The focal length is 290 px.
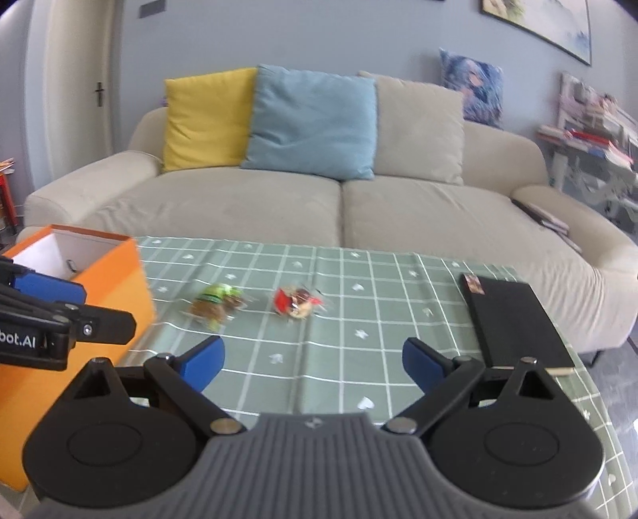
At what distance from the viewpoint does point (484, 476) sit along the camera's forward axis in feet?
0.121

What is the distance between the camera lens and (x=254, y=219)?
61.9 centimetres

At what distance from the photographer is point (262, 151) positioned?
36.51 inches

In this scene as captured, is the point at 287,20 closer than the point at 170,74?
Yes

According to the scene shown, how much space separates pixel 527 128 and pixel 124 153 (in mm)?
1916

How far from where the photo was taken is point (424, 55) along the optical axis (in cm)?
102.7

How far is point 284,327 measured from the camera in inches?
13.71

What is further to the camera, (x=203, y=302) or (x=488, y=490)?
(x=203, y=302)

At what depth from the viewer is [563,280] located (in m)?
0.536

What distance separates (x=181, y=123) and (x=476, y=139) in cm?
117.9

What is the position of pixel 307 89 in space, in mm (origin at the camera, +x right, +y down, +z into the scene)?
(-23, -607, 878)

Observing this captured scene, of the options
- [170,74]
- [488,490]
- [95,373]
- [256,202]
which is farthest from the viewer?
[170,74]

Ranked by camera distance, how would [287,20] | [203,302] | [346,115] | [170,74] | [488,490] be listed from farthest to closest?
[170,74]
[287,20]
[346,115]
[203,302]
[488,490]

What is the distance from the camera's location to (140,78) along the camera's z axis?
1.133 metres

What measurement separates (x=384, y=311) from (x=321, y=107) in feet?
2.528

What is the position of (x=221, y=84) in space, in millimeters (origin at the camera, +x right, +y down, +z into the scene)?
(-340, -680, 913)

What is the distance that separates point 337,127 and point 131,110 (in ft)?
3.885

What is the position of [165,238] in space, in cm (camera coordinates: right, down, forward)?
(-29.2, -6.1, 53.5)

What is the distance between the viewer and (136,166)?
95.8cm

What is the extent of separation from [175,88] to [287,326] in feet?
3.571

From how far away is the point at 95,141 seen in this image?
6.844ft

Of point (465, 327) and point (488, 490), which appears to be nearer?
point (488, 490)

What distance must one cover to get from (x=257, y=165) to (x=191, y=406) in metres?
0.968
